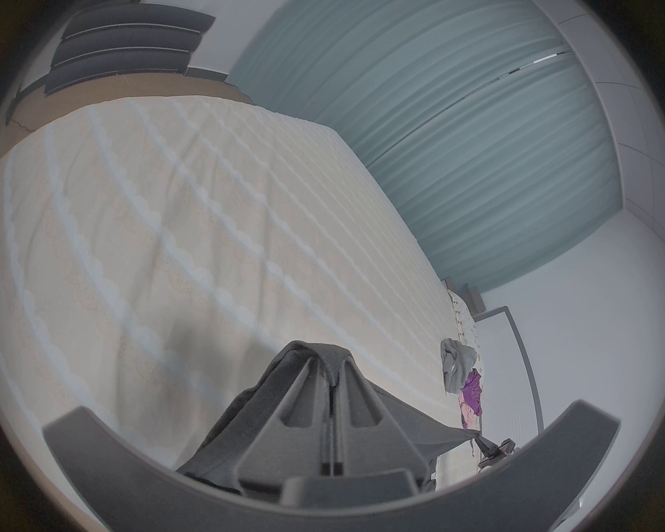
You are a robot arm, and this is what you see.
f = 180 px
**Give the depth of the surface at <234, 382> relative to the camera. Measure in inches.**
Maybe 5.4 inches.

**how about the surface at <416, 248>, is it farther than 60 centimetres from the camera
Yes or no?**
Yes.

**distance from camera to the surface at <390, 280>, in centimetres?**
50.2 centimetres or so.

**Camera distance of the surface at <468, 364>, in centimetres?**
53.1 centimetres, roughly.

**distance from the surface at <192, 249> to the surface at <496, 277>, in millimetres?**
approx 2192 millimetres

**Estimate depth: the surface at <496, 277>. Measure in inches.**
Its depth is about 55.4 inches.

